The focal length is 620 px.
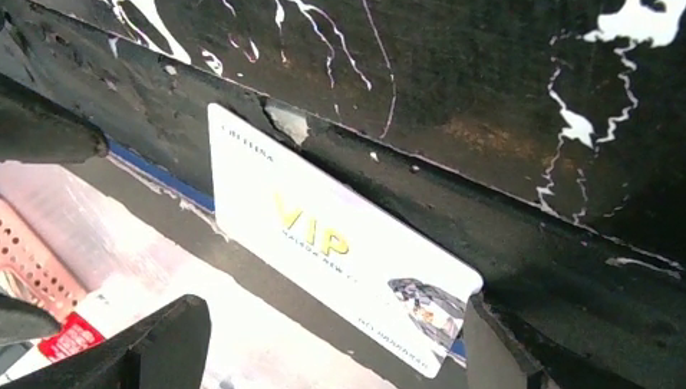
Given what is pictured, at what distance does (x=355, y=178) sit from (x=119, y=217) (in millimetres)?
235

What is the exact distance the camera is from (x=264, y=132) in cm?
16.2

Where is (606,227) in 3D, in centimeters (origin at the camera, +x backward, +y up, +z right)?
(-9.8, -0.5, 4.2)

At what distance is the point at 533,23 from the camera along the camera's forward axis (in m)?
0.08

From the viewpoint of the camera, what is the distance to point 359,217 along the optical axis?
0.503ft

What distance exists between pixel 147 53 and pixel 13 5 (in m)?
0.08

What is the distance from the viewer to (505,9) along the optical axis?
0.08m

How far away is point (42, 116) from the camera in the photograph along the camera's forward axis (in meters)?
0.20

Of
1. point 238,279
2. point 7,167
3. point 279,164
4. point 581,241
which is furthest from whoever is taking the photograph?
point 7,167

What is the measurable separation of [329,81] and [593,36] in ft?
0.18

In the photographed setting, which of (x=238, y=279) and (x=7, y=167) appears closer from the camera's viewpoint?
(x=238, y=279)

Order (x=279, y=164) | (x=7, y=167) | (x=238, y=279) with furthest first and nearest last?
(x=7, y=167) > (x=238, y=279) > (x=279, y=164)

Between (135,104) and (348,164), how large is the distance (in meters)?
0.10

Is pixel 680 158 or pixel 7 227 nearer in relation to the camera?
pixel 680 158

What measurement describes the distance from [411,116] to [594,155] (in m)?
0.03

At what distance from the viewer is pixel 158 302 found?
47.9 centimetres

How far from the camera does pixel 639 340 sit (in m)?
0.11

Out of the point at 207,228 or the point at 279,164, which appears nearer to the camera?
the point at 279,164

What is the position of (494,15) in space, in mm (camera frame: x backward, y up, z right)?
(-85, 24, 21)

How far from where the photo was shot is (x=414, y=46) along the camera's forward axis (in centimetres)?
10.0

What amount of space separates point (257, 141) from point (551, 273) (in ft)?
0.27

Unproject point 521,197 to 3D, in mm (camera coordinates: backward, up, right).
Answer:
(-107, -1, 31)

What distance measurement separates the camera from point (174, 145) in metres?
0.21
